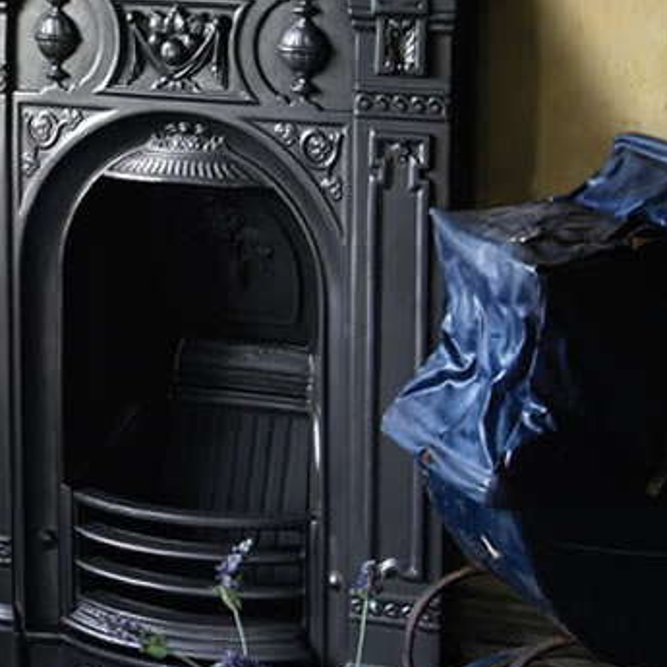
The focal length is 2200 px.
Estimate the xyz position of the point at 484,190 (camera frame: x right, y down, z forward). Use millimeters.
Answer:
(258, -245, 3774)

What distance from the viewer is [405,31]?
142 inches

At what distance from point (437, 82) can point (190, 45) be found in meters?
0.45

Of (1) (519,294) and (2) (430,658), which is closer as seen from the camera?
(1) (519,294)

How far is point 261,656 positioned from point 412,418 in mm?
869

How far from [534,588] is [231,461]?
117 centimetres

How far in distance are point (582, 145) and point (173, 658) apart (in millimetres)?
1162

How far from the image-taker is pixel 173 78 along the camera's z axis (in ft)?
12.4

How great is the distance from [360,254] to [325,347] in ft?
0.62

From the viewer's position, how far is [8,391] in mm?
4017

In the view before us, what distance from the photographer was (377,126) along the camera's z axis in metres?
3.66

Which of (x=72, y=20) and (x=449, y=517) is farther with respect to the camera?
(x=72, y=20)

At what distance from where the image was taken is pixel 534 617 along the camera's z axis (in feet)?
12.6

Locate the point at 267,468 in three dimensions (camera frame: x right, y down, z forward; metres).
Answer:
(-0.12, 0.25, 4.09)

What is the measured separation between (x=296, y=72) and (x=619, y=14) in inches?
21.4

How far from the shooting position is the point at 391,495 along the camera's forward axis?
3.76 meters

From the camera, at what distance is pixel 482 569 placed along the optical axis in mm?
3402

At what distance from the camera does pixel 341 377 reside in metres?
3.79

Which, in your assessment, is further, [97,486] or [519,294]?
[97,486]

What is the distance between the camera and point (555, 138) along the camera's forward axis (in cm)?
371

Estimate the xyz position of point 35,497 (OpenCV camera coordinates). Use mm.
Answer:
(-553, 305, 4074)
